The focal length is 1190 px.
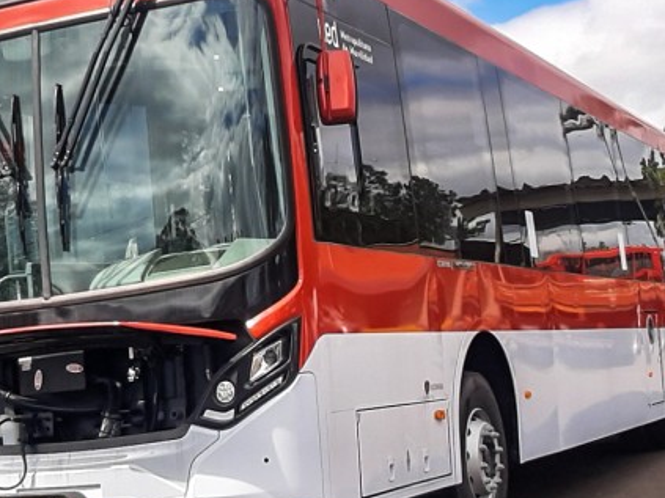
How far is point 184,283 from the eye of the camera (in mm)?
5663

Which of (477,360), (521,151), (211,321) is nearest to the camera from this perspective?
(211,321)

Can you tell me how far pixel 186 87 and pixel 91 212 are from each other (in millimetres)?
780

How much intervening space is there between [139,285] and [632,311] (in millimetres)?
7307

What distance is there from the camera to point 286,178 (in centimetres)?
580

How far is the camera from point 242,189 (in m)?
5.77

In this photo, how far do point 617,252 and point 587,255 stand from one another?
1.07m

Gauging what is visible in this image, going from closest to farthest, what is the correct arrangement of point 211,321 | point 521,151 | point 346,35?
point 211,321
point 346,35
point 521,151

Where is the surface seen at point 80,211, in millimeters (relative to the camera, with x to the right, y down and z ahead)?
(-1249, -187, 5838)

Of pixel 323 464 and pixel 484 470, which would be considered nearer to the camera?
pixel 323 464

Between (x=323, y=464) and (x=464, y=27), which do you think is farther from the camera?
(x=464, y=27)

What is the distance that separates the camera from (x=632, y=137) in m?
13.5

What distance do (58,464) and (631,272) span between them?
7.75 metres

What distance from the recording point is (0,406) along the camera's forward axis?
5.97m

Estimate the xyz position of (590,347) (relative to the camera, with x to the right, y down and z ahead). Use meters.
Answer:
(2.21, 0.85, 10.35)

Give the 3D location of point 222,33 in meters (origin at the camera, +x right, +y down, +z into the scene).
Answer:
(-0.55, -1.08, 5.90)

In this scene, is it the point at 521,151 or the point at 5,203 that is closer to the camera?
the point at 5,203

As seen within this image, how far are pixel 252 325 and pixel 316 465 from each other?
0.72 m

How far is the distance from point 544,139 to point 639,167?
3621 mm

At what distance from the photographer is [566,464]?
42.0 ft

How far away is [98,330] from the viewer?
5375mm

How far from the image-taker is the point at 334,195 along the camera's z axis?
6246mm

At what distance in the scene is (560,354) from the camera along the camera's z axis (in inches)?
375
